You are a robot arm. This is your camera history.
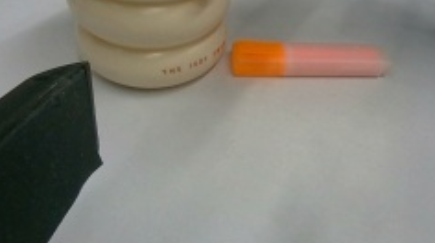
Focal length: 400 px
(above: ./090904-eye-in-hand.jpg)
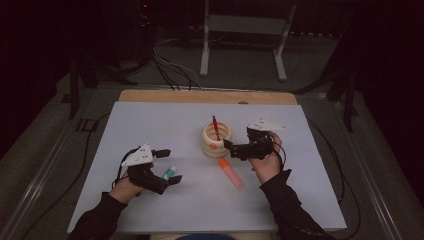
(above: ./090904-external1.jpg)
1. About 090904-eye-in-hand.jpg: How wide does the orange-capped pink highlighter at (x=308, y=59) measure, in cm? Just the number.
2.3
